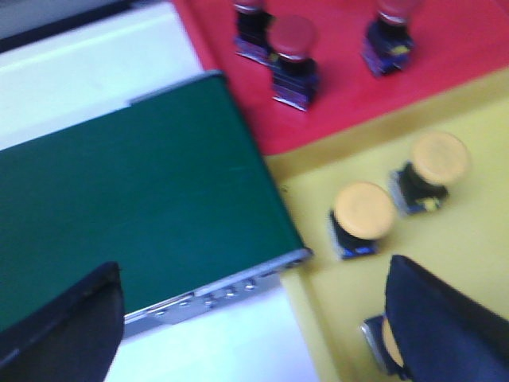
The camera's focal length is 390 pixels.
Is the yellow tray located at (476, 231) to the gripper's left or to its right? Right.
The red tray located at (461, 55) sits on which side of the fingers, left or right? Right.
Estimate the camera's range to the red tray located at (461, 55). 37.9 cm.
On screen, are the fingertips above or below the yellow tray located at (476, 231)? Below.
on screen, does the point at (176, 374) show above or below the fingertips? Below.
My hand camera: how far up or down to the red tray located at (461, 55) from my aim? Up by 5.1 cm.
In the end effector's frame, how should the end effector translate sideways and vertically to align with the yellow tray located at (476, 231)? Right by 17.5 cm, down by 7.7 cm.
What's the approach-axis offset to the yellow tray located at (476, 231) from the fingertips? 18.6 cm.
